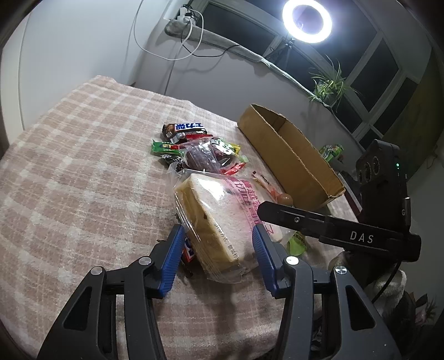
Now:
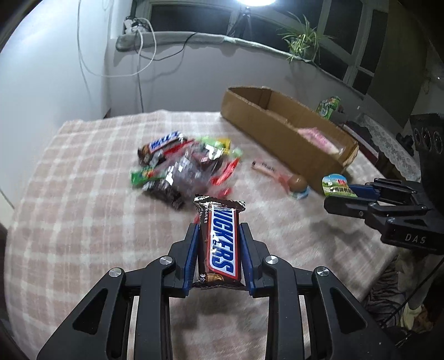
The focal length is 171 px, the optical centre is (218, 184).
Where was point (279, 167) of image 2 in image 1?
[273, 183]
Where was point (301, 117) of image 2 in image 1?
[303, 151]
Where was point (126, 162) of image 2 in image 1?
[149, 131]
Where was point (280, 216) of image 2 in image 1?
hidden
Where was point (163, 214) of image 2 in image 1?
[172, 183]
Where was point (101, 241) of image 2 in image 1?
[110, 186]
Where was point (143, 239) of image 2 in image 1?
[150, 197]
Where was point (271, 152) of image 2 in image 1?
[270, 169]
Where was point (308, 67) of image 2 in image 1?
[325, 111]
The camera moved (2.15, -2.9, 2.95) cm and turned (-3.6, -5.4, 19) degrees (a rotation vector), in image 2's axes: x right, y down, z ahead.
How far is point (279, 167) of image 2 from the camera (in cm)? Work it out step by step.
Same point in image 1: (273, 183)
Lens distortion: small
With the camera's turn undone = (273, 183) rotated by (3.6, 5.4, -19) degrees = (286, 151)
Disparity in y = 151 - 167 = -16 px
Pixels from centre = 151 - 184 = -33 px
Depth = (focal length · move down - pixels from centre · move ahead) / disparity = (171 · (-2.9) - (-33) · 2.95) / (-16) = (-495.9 - (-97.35)) / (-16) = -398.55 / (-16) = 24.9 cm
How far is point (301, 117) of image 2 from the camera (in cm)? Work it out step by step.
Same point in image 1: (303, 151)
Lens distortion: too large to triangulate
Estimated depth ≈ 34.6 cm
